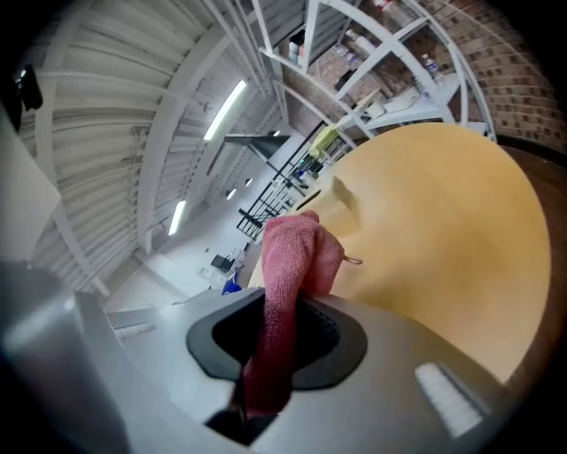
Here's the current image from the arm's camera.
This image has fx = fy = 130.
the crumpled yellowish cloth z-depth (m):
not in view
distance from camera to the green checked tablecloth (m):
not found
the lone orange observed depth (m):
lone orange not visible
